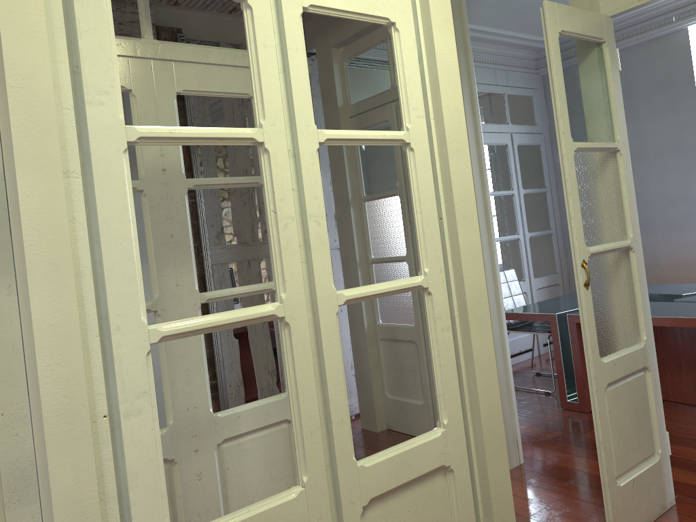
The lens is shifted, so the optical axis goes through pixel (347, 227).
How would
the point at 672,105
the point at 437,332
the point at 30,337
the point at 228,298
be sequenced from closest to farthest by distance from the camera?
the point at 30,337 < the point at 437,332 < the point at 228,298 < the point at 672,105

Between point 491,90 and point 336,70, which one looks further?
point 491,90

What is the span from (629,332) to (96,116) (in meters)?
2.28

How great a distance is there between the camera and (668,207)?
17.6 feet

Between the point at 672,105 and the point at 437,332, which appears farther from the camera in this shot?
the point at 672,105

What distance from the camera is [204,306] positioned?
153 inches

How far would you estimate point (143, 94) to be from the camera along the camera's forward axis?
2199 mm

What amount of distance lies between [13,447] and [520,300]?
4108mm

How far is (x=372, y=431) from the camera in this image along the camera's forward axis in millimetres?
4156

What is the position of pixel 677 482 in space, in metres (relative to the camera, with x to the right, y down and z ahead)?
(1.56, 1.21, 2.85)

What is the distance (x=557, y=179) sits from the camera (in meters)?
6.22

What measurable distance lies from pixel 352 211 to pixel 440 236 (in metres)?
2.32

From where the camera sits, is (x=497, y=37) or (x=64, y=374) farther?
(x=497, y=37)

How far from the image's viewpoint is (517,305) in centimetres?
508

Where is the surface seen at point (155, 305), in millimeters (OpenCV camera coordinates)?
(-690, 280, 2156)

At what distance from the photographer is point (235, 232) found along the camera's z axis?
4.07 meters

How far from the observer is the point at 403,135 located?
179 cm

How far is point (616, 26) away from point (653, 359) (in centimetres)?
388

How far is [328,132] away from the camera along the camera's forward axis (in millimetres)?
1632

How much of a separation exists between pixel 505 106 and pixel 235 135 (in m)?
4.87

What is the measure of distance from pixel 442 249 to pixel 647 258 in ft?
14.6

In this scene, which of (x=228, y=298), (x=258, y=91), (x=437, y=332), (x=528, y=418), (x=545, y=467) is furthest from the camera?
(x=528, y=418)

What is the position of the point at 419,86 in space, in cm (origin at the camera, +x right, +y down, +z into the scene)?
(22, -43, 185)
